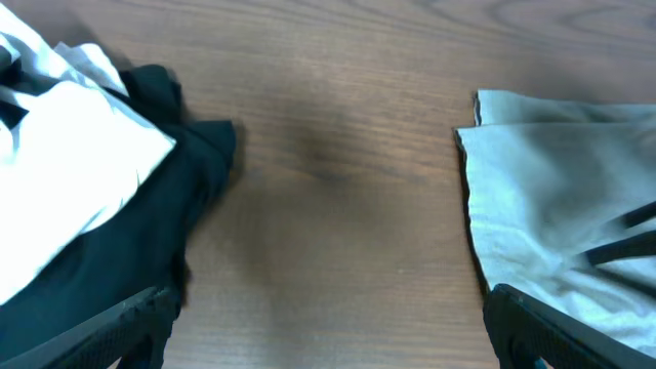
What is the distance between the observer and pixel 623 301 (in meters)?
0.301

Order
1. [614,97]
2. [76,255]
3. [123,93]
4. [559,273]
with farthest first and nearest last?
[614,97] → [559,273] → [123,93] → [76,255]

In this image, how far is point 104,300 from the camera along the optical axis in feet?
0.624

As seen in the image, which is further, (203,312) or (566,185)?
(566,185)

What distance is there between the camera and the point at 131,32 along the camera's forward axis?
34.6 centimetres

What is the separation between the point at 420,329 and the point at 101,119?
271 millimetres

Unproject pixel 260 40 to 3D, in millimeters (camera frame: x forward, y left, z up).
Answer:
(364, 76, 159)

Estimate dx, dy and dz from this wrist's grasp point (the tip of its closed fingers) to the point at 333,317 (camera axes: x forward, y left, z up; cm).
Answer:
(17.6, -0.4, -7.4)

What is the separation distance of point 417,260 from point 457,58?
248mm

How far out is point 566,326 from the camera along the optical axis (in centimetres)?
6.7

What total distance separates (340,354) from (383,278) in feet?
0.231

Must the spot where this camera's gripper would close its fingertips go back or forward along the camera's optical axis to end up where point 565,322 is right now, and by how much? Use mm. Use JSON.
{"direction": "back", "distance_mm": 26}

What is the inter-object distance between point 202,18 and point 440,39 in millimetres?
276

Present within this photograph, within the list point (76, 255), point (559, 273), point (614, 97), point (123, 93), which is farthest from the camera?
point (614, 97)

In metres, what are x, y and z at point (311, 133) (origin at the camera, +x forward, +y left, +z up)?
(0.331, 0.019, 0.051)

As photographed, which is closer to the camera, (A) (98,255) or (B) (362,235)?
(A) (98,255)

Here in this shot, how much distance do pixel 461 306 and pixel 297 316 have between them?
0.142 m

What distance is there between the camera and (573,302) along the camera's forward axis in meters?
0.299

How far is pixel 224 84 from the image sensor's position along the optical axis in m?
0.338

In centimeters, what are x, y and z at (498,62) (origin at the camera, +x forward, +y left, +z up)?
(39.9, -20.3, 14.9)

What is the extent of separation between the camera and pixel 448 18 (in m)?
0.414

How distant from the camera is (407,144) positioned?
0.341 meters

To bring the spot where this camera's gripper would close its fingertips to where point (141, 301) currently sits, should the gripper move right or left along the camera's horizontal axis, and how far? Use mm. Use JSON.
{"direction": "left", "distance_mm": 45}

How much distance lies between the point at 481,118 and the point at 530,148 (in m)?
0.062

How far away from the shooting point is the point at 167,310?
0.310 feet

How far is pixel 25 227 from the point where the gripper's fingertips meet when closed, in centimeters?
15.7

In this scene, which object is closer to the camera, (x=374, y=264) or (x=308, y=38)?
(x=374, y=264)
